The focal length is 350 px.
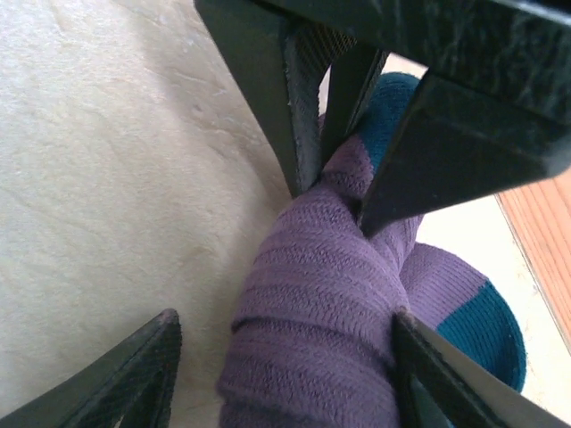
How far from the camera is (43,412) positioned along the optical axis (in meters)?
0.054

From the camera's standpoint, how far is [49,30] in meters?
0.103

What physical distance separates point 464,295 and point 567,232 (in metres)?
0.131

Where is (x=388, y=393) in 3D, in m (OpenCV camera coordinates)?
(0.024, 0.041, 0.079)

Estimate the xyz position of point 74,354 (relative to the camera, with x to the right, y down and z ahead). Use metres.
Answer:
(-0.051, 0.035, 0.085)

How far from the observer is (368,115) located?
0.382 ft

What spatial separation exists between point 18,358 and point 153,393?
0.031 m

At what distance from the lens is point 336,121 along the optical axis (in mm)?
113

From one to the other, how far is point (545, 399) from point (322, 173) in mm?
214

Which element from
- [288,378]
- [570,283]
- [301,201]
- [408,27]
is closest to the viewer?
[408,27]

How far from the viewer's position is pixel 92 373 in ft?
0.209

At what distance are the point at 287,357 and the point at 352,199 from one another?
47mm

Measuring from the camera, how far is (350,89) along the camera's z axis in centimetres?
10.2

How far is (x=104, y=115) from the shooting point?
105mm

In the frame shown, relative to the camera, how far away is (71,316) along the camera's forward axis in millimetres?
87

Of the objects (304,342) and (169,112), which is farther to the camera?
(169,112)

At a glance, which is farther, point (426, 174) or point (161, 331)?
point (161, 331)

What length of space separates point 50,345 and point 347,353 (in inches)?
2.76

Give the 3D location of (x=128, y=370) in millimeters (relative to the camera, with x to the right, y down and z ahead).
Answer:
(-30, 30, 67)

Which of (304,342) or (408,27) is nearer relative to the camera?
(408,27)

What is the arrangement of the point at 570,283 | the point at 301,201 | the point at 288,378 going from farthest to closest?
the point at 570,283, the point at 301,201, the point at 288,378

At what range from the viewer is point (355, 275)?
8.7 cm

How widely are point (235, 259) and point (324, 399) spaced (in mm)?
57
